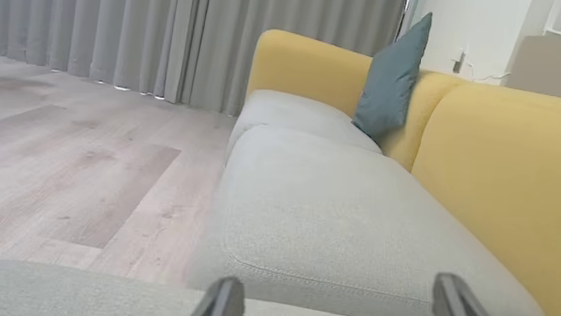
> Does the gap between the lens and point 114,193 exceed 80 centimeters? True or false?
true
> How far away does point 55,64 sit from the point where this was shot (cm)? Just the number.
375.3
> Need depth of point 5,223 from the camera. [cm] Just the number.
131.0
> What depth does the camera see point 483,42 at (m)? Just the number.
2.150
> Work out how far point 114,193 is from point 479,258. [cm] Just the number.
124.3
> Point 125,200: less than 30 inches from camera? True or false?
false
